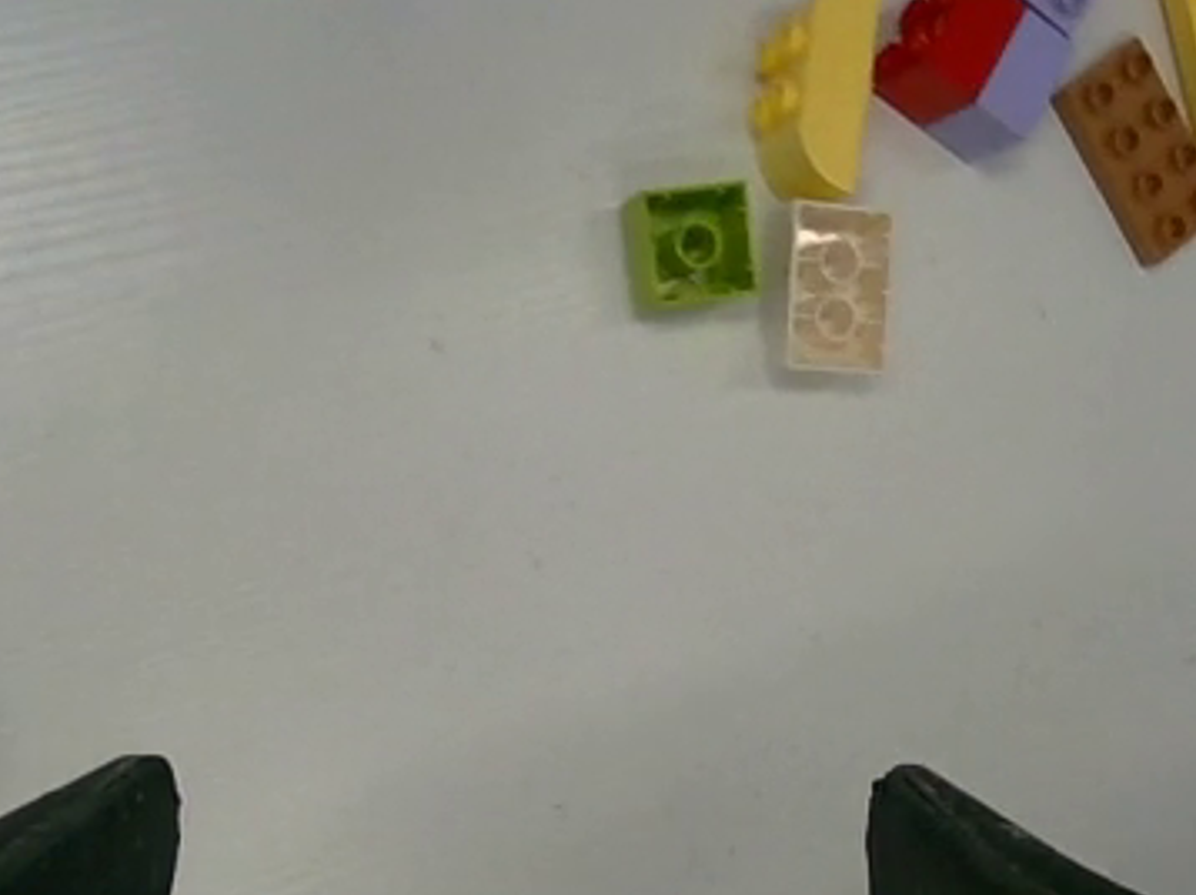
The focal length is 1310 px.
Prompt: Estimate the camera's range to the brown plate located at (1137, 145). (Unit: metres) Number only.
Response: 0.403

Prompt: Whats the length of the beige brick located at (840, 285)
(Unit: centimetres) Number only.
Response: 4.7

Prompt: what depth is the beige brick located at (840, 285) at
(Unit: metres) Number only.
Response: 0.374

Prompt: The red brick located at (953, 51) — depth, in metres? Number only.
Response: 0.364

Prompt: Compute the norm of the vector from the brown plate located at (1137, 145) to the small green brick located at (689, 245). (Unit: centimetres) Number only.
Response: 15.2

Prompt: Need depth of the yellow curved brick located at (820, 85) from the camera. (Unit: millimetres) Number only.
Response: 354

